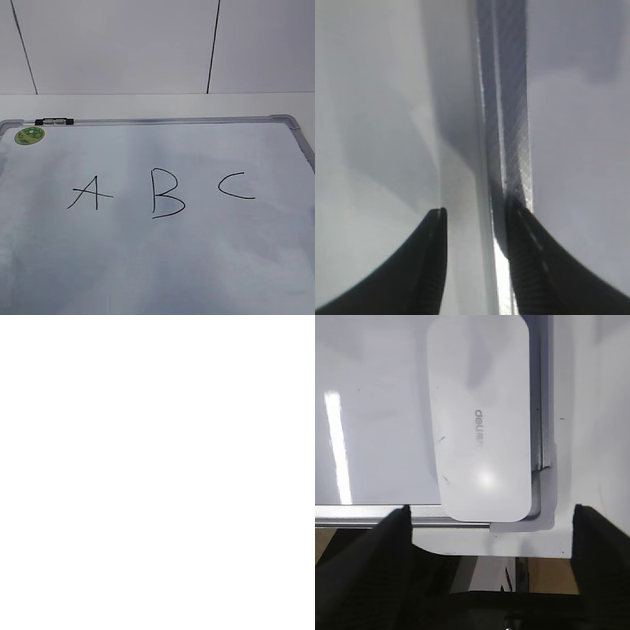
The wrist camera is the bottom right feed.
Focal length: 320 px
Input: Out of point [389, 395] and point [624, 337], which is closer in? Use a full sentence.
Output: The nearer to the camera, of point [389, 395] and point [624, 337], is point [624, 337].
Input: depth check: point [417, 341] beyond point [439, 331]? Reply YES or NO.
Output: YES
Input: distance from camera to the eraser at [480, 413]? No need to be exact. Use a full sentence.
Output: In camera coordinates, the eraser at [480, 413] has a depth of 19 centimetres.
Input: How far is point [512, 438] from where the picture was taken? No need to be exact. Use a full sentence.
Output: In this image, the depth of point [512, 438] is roughly 19 centimetres.
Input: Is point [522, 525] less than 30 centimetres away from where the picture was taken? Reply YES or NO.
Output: YES
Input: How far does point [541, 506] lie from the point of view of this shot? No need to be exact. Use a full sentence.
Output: Along the camera's viewing axis, point [541, 506] is 23 centimetres out.
